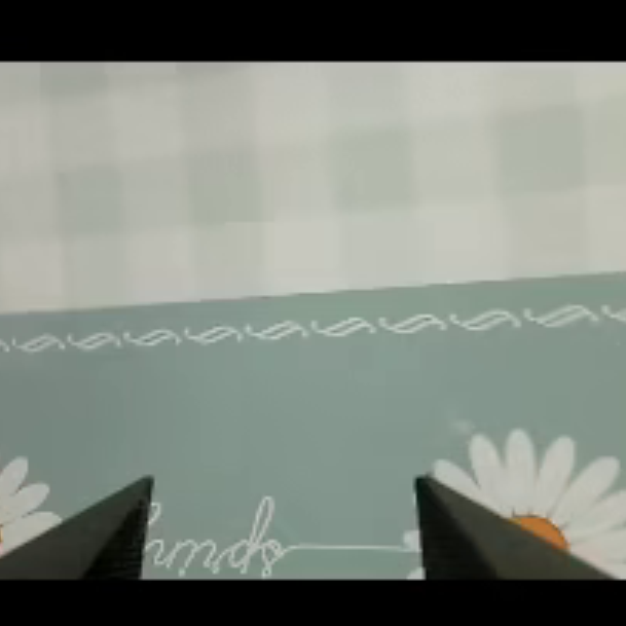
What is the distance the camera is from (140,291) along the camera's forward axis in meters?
0.391

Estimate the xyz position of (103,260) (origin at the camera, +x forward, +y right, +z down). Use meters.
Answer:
(0.395, -0.118, -0.030)

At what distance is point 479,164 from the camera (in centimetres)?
36.1

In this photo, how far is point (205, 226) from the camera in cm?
38.5

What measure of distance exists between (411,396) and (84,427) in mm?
185

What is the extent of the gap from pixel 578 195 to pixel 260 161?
0.524 feet

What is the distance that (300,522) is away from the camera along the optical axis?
0.377 meters

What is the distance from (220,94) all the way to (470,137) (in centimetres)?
13.2

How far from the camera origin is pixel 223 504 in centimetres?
38.3

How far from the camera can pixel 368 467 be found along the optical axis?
1.219 feet

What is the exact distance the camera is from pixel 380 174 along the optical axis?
14.54 inches

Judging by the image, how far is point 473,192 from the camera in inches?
14.24

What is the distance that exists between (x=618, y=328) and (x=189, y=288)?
8.63 inches

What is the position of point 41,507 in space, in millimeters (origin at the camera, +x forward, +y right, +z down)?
(400, -158, 113)

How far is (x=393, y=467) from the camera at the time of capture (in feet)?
1.213

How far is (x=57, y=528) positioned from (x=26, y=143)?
1.016 ft

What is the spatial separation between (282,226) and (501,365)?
0.134 metres

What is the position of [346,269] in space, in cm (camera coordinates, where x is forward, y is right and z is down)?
(37.3, 1.8, -2.2)
